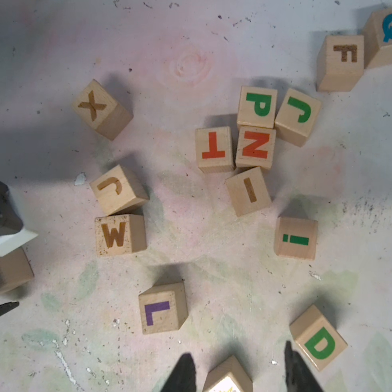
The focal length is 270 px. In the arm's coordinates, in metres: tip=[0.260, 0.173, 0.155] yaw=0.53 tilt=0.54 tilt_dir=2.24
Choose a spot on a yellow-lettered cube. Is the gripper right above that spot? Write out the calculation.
Yellow-lettered cube: at (227, 391)
Where the gripper would land: (247, 281)
Error right in the image ≈ -0.014 m
Error up in the image ≈ -0.073 m
Image right, in the arm's axes = (cos(yaw), sin(yaw)) = (cos(0.53), sin(0.53)) = (0.863, 0.506)
Image up, in the arm's axes = (-sin(yaw), cos(yaw)) = (-0.506, 0.863)
Move = error right · image right + error up · image up = -0.014 · (0.863, 0.506) + (-0.073) · (-0.506, 0.863) = (0.025, -0.070) m
Goal = tip + move = (0.260, 0.173) + (0.025, -0.070) = (0.285, 0.103) m
Distance to move = √(0.025² + (-0.070)²) = 0.074 m
Lined up (within 0.02 m)? 0.074 ≥ 0.02, so no
